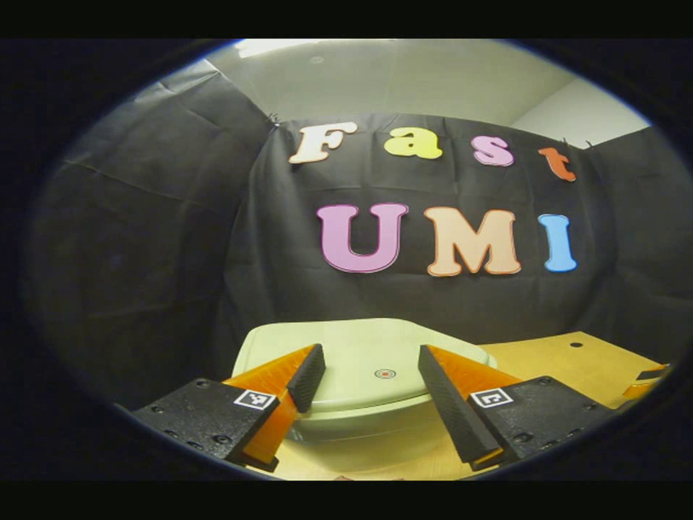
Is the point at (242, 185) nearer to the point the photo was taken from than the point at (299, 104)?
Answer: yes
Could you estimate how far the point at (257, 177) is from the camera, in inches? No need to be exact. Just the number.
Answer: 36
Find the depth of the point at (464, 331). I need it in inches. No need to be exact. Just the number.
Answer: 27
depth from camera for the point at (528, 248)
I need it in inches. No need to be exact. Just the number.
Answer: 24
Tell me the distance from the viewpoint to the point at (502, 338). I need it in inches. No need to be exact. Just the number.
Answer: 25
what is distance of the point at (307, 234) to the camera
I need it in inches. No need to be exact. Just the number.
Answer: 32
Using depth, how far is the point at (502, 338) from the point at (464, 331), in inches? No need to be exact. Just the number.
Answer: 7
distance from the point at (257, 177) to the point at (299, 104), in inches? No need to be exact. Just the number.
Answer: 73
